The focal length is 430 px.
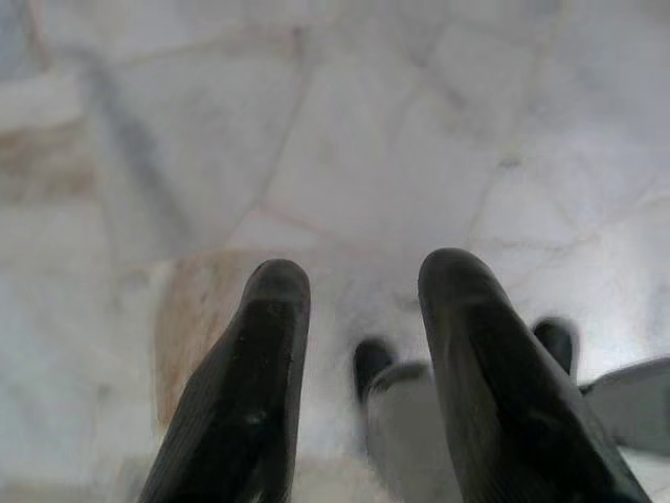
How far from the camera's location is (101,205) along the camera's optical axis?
64.3 cm

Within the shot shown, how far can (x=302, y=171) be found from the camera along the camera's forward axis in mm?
639

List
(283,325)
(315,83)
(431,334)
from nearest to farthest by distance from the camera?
(283,325)
(431,334)
(315,83)

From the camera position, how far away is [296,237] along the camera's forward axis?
638 mm

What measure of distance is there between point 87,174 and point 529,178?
26.51 inches

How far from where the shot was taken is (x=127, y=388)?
2.123 ft

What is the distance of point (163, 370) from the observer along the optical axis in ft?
2.12

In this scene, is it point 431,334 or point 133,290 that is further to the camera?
point 133,290

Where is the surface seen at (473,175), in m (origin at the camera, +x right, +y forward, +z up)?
(0.204, 0.637, 0.112)

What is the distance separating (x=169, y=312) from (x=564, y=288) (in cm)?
60.2

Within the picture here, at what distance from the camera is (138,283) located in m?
0.65

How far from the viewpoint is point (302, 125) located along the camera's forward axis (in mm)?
639

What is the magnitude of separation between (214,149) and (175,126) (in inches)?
2.74

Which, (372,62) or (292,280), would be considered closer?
(292,280)

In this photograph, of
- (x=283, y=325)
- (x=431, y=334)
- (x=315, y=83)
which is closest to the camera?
(x=283, y=325)

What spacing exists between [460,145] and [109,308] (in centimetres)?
59.0

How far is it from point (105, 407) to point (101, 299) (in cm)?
16.7

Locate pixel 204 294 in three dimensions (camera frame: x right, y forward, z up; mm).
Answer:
(-204, 643, -68)

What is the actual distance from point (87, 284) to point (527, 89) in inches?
28.97

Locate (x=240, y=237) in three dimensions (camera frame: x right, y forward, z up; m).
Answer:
(-0.149, 0.641, 0.019)

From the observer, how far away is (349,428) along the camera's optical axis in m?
0.63

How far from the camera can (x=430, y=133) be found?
0.64m
